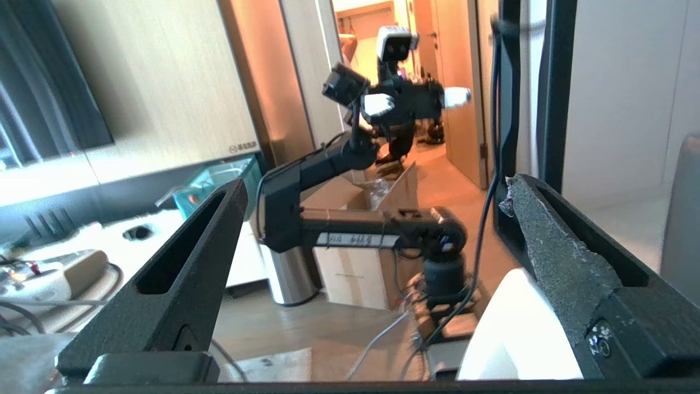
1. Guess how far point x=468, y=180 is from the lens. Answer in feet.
8.2 ft
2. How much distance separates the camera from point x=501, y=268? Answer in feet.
5.0 ft
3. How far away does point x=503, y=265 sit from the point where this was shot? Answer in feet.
5.1 ft
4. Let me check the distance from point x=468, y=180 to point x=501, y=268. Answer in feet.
3.5 ft
